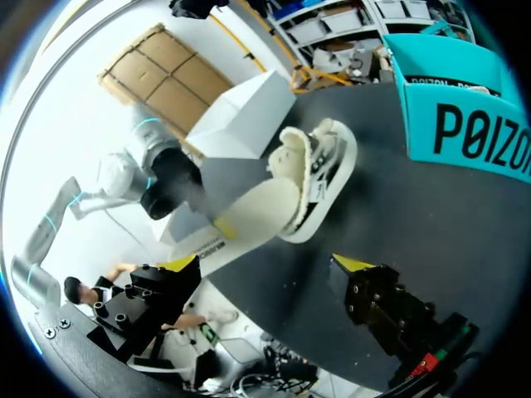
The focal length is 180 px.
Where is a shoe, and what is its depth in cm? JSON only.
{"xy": [318, 161], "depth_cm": 25.6}
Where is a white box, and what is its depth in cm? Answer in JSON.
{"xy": [236, 128], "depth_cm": 44.0}
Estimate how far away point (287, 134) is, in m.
0.261
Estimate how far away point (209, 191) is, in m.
0.603
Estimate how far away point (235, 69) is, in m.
1.601
